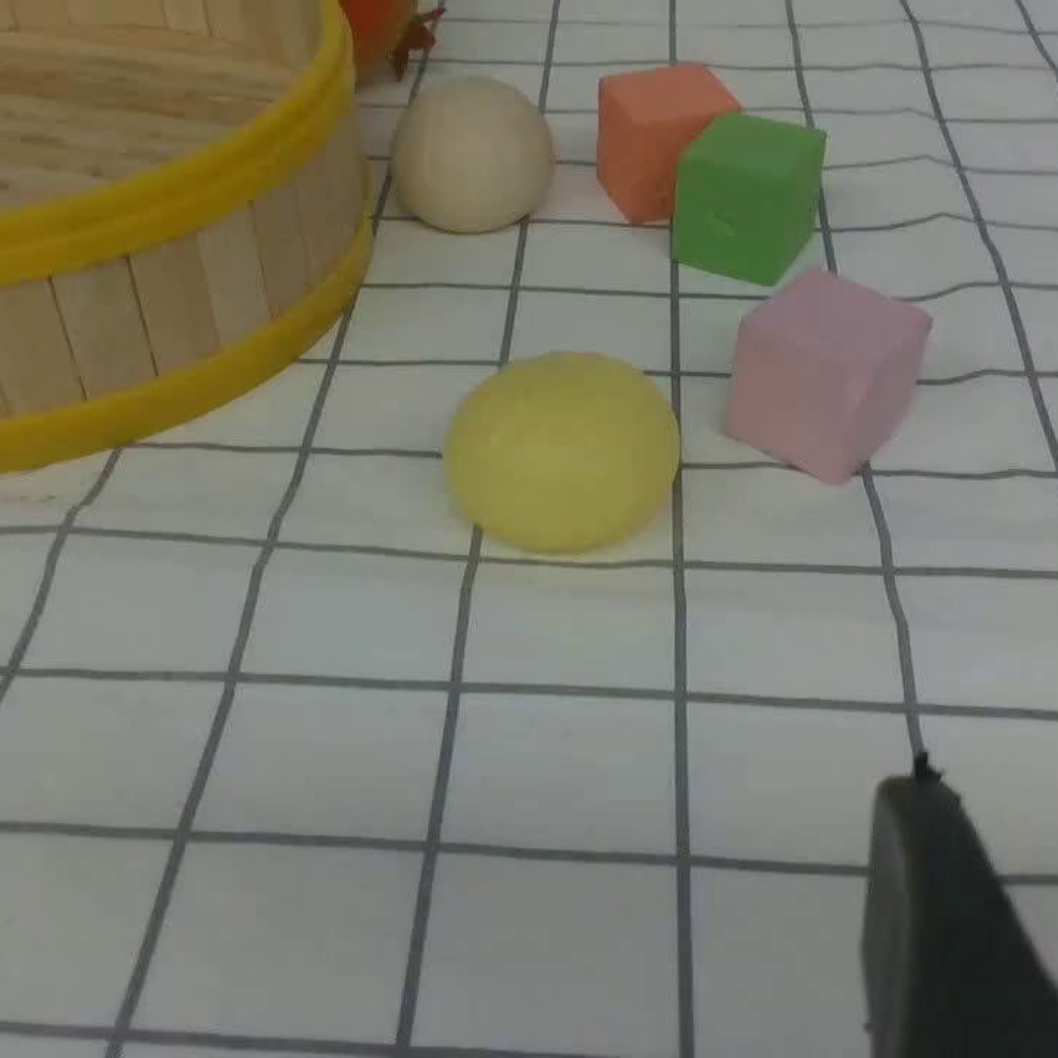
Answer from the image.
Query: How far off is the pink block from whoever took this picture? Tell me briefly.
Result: Roughly 317 mm.
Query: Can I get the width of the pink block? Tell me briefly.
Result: The pink block: about 47 mm.
